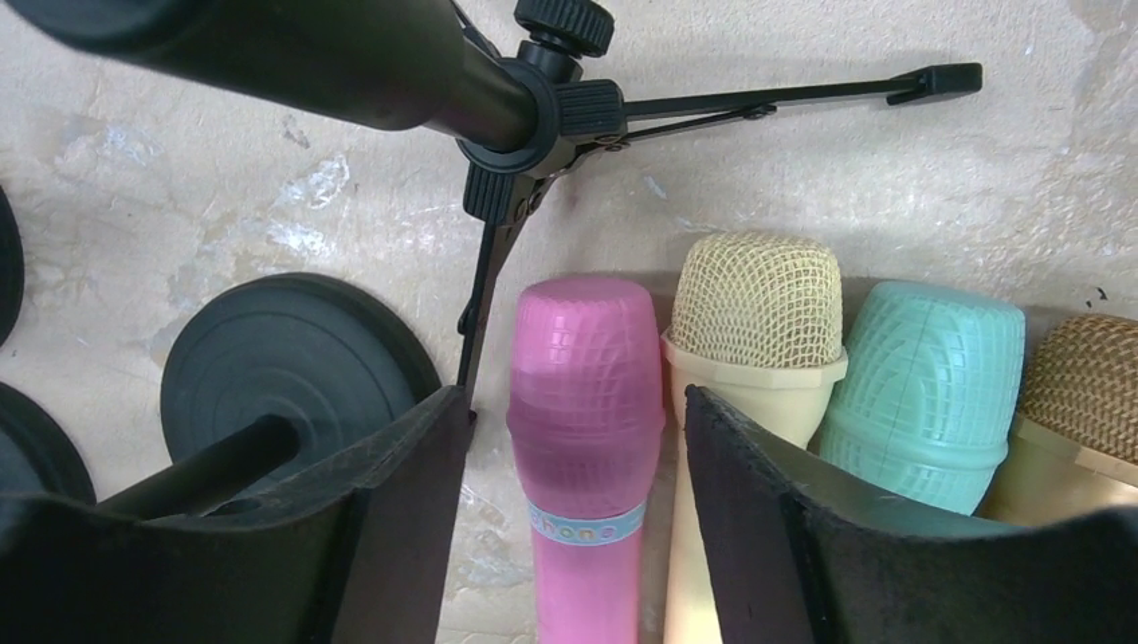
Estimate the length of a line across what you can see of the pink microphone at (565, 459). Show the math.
Real size ~ 4.1 cm
Edge pixels: (514, 459), (658, 459)
Size in the image = 658 - 514 = 144 px
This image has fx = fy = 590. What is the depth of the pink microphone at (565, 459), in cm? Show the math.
Distance = focal length * real size / size in the image = 590 * 4.1 / 144 = 16.8 cm
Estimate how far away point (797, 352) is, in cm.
14.4
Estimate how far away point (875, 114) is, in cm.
16.9
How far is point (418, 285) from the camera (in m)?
0.20
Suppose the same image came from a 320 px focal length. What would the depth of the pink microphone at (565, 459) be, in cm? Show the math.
Distance = focal length * real size / size in the image = 320 * 4.1 / 144 = 9.1 cm
